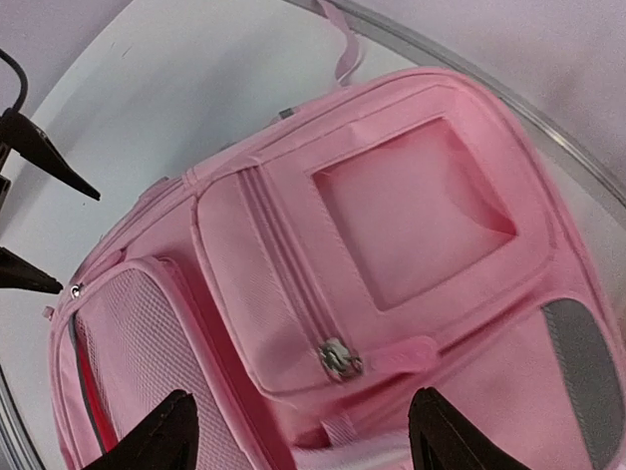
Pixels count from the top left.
Has the spot at pixel (x=286, y=83) got more than 20 in of space between it and the camera?
Answer: no
Which is farther away in this picture, the spot at pixel (x=605, y=224) or the spot at pixel (x=129, y=231)?
Answer: That's the spot at pixel (x=605, y=224).
Measured from the camera, is the spot at pixel (x=353, y=241) farther than the spot at pixel (x=82, y=14)?
Answer: no
